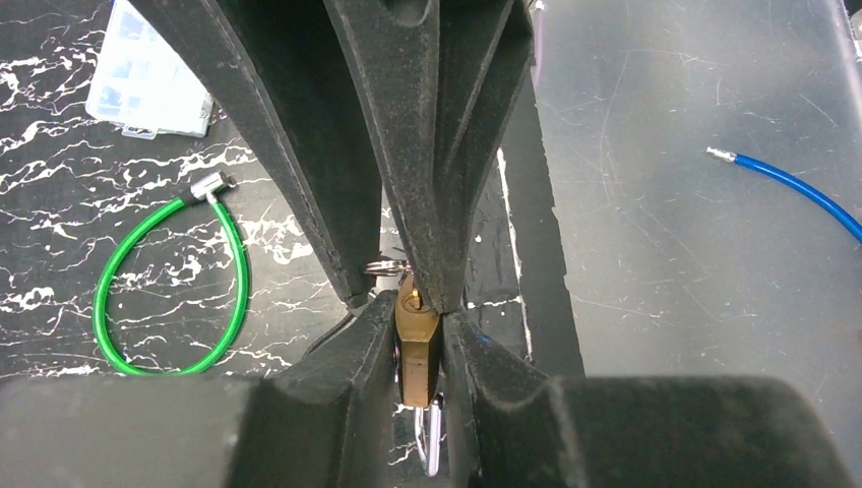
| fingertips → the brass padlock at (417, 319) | 0.027 meters. |
